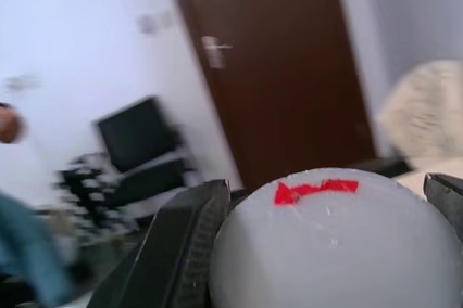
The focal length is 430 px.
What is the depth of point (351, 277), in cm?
7.4
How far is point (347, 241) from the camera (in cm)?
7.9
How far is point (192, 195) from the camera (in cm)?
8.6
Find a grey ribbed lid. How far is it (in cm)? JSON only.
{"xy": [339, 289], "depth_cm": 7.2}
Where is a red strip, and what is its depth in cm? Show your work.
Position in the image: (286, 194)
Edge pixels: (274, 194), (357, 188)
Span in pixels = sqrt((357 - 274)^2 + (194 - 188)^2) = 83 px
Real span ≈ 1.7 cm
Distance from the camera = focal length * real span / span in pixels = 430 * 1.7 / 83 = 8.8 cm
